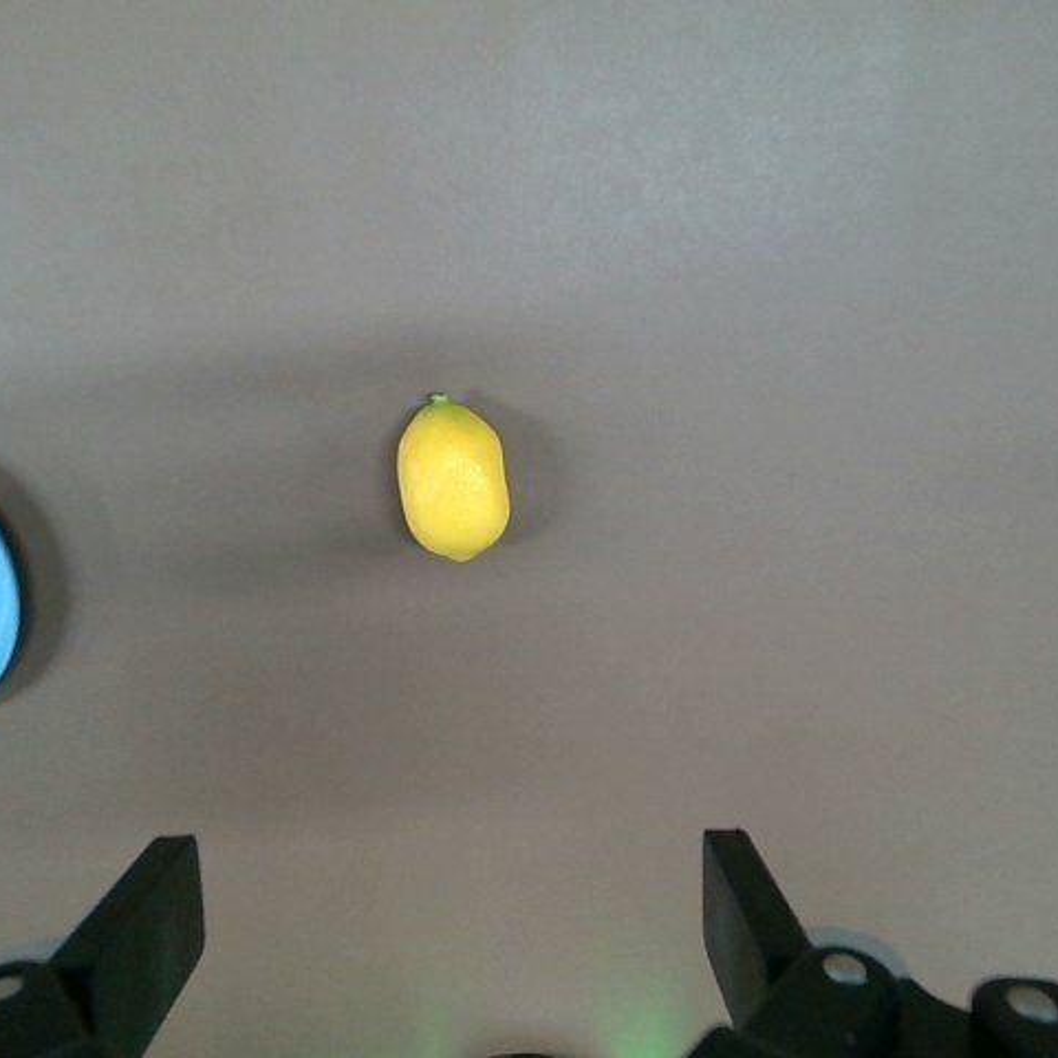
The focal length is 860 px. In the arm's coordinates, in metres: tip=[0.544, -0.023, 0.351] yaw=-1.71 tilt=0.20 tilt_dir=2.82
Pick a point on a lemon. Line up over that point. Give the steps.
Lemon: pixel (452, 486)
Going straight down, the gripper lands at: (504, 460)
Error right in the image ≈ -0.027 m
Error up in the image ≈ -0.009 m
Image right, in the arm's axes = (cos(yaw), sin(yaw)) = (cos(-1.71), sin(-1.71)) = (-0.139, -0.990)
Image up, in the arm's axes = (-sin(yaw), cos(yaw)) = (0.990, -0.139)
Move = error right × image right + error up × image up = -0.027 × (-0.139, -0.990) + (-0.009) × (0.990, -0.139) = (-0.005, 0.028) m
Goal = tip + move = (0.544, -0.023) + (-0.005, 0.028) = (0.539, 0.005) m
Distance to move = √((-0.005)² + 0.028²) = 0.028 m
Lined up before the move (within 0.02 m)? 0.028 ≥ 0.02, so no
